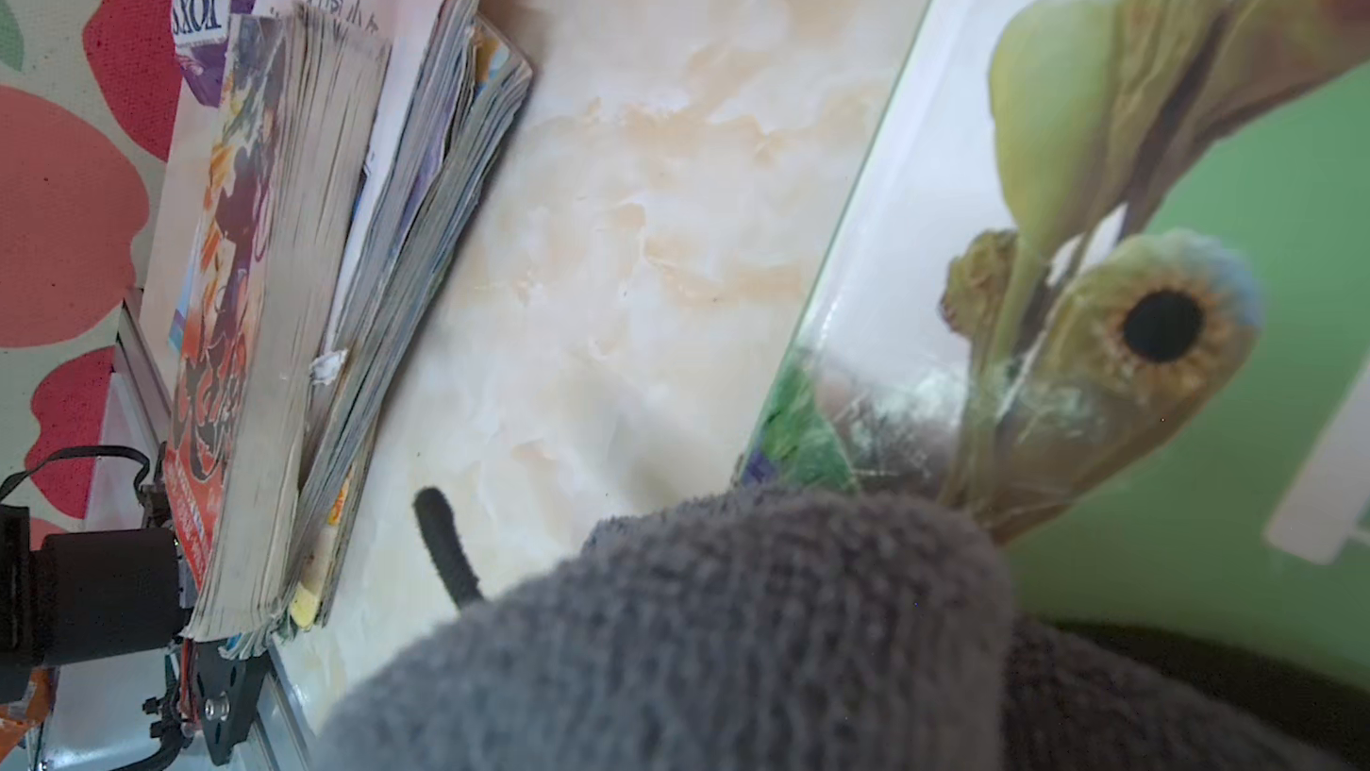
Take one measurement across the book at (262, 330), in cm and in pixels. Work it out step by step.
True size: about 19.9 cm
Opposite edges: (214, 635), (314, 8)
Size in the image = sqrt((314 - 214)^2 + (635 - 8)^2) = 635 px
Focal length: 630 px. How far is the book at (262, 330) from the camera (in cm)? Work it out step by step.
Distance from the camera = focal length * true size / size in the image = 630 * 19.9 / 635 = 19.7 cm
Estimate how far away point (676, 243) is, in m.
0.156
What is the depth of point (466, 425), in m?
0.209
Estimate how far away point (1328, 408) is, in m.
0.065
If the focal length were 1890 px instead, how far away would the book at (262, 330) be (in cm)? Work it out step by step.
Distance from the camera = focal length * true size / size in the image = 1890 * 19.9 / 635 = 59.2 cm
